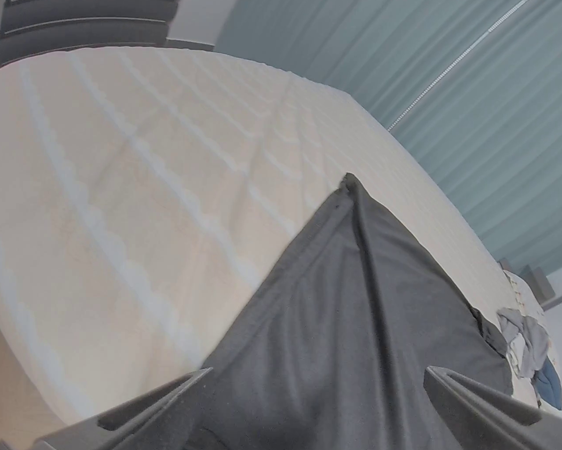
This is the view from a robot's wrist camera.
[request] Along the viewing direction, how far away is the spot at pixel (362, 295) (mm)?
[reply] Looks like 228 mm.
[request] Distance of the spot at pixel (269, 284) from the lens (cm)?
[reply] Maybe 18.2 cm.
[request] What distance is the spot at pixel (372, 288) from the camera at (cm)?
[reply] Estimated at 24.5 cm.
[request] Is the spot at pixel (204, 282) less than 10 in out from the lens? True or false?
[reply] true
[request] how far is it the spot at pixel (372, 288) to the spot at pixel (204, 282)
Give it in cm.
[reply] Best guess: 18.5 cm.
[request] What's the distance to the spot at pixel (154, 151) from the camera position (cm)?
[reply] The depth is 21.7 cm.
